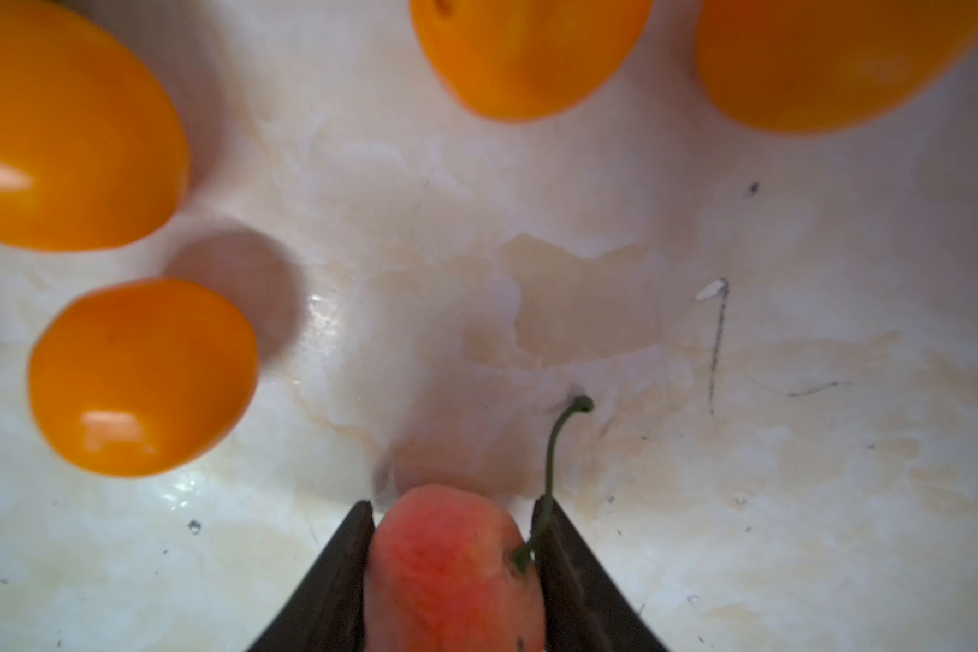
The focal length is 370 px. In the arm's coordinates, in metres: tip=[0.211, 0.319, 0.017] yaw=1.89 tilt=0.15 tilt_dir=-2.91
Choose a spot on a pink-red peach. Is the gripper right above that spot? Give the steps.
Pink-red peach: pixel (449, 558)
Where the gripper would land: (450, 496)
Gap right in the image ≈ -0.001 m
Gap up in the image ≈ 0.011 m, ignoring height (the point only appears below the landing spot because of the viewpoint)
Image right, in the arm's axes = (cos(yaw), sin(yaw)) = (cos(1.89), sin(1.89)) = (-0.314, 0.949)
Image up, in the arm's axes = (-sin(yaw), cos(yaw)) = (-0.949, -0.314)
Move = gap right × image right + gap up × image up = -0.001 × (-0.314, 0.949) + 0.011 × (-0.949, -0.314) = (-0.010, -0.004) m
New position = tip + move = (0.211, 0.319) + (-0.010, -0.004) = (0.201, 0.315) m
Distance to move = √((-0.010)² + (-0.004)²) = 0.011 m
Lined up (within 0.02 m)? 0.011 < 0.02, so yes
